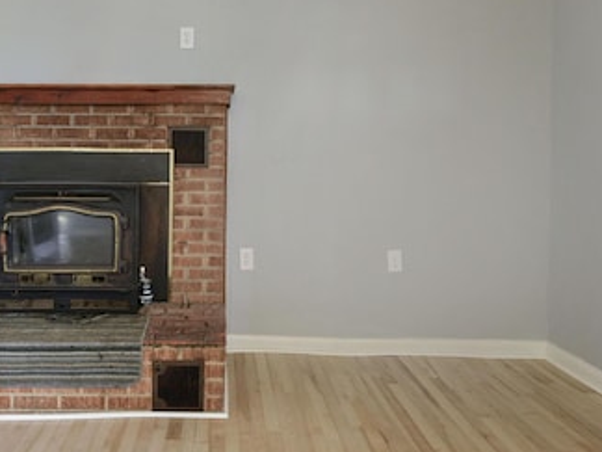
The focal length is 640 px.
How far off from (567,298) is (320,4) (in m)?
2.02

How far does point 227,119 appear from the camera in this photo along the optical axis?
11.2 ft

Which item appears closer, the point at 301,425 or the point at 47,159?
the point at 301,425

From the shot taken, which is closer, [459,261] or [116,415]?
[116,415]

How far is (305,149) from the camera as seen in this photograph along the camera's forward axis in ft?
11.4

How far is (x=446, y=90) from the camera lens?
3433 millimetres

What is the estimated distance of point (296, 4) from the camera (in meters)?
3.39

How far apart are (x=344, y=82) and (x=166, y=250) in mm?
1297

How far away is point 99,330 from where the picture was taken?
113 inches

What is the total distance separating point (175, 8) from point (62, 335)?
1.77 m

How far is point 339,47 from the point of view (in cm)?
342

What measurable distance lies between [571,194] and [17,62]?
9.84ft

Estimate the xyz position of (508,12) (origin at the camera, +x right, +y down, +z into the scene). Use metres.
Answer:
(1.13, -1.17, 3.39)

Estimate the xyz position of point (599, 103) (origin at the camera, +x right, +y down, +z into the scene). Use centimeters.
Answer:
(140, -58, 295)

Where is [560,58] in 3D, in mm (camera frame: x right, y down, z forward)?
(1375, -889, 3310)

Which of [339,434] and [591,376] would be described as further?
[591,376]

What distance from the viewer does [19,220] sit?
3.15 meters

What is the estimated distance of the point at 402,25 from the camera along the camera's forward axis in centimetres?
340

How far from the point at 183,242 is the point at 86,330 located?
2.21ft

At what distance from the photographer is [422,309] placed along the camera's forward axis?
11.7 feet

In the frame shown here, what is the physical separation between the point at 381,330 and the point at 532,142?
4.32 feet
